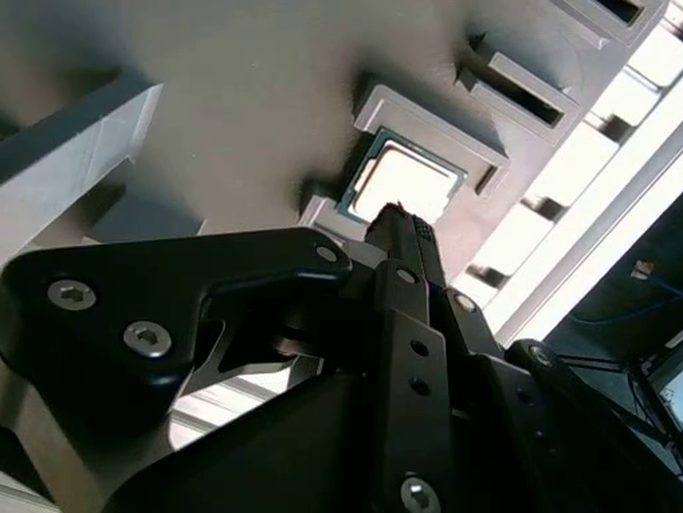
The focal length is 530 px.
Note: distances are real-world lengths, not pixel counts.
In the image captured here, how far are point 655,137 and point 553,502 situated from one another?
0.185 meters

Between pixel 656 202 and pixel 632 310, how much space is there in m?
1.222

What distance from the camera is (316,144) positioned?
20.6 cm

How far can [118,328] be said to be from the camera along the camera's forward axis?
74mm

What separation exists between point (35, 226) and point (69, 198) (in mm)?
20

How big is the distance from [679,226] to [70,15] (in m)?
1.289

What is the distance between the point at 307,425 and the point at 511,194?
16.2cm

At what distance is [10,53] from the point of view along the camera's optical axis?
195 mm

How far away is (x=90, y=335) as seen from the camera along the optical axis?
2.81 inches

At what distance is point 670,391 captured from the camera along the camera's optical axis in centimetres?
119.1

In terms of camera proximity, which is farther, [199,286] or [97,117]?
[97,117]

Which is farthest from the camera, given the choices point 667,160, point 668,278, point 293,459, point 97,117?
point 668,278

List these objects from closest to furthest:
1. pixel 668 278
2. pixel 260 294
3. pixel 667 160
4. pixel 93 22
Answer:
pixel 260 294, pixel 93 22, pixel 667 160, pixel 668 278

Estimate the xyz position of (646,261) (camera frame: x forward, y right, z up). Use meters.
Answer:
(1.204, 0.710, -0.011)

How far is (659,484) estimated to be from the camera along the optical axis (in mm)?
85

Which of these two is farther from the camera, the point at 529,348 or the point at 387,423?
the point at 529,348

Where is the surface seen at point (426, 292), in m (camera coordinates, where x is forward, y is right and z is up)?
(0.121, 0.019, -0.008)

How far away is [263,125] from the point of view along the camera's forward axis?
0.203m

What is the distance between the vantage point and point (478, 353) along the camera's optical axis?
108 mm

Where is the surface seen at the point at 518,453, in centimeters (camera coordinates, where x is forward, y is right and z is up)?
(7.7, 2.6, -2.9)

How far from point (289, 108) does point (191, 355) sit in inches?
5.58

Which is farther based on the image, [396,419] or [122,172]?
[122,172]

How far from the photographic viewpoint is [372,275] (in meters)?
0.126
